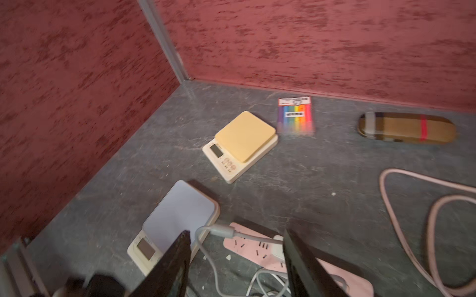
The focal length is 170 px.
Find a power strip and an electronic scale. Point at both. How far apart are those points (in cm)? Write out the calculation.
Power strip: pixel (255, 251), depth ≈ 29.3 cm
Electronic scale: pixel (247, 138), depth ≈ 43.6 cm
Gap across the image ≈ 19.0 cm
Depth gap = 43.6 - 29.3 = 14.3 cm
Distance = √(gap across the image² + depth gap²) = √(19.0² + 14.3²) = 23.8 cm
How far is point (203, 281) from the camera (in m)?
0.307
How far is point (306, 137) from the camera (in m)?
0.436
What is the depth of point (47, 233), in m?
0.452
